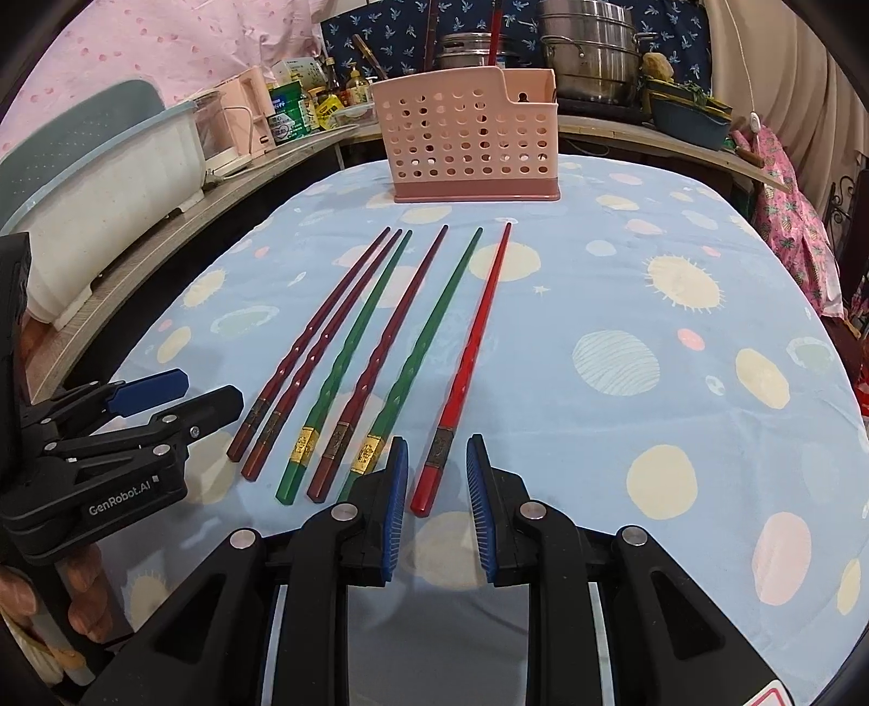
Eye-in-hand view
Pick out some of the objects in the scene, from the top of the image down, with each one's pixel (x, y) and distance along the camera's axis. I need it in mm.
sauce bottle: [358, 92], 853 mm
pink plastic basket: [490, 133], 268 mm
red chopstick: [241, 441], 161 mm
green chopstick: [367, 458], 144 mm
green chopstick: [290, 481], 140 mm
red chopstick: [318, 489], 137 mm
red chopstick: [424, 493], 129 mm

